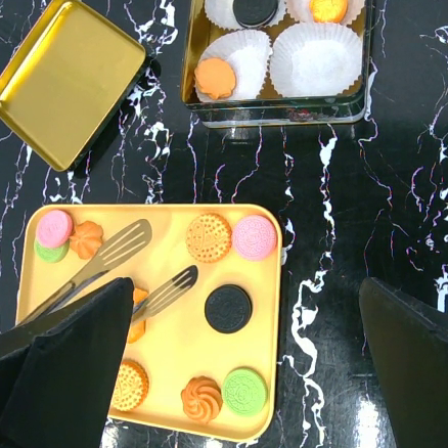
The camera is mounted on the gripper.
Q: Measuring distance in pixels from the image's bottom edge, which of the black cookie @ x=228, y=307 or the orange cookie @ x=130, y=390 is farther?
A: the black cookie
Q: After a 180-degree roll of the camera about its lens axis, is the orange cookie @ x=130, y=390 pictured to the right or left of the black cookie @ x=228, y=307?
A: right
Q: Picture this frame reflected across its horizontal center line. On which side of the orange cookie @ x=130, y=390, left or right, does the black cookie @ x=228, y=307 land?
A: right
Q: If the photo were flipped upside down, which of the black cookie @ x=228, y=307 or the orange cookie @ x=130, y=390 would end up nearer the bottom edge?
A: the black cookie
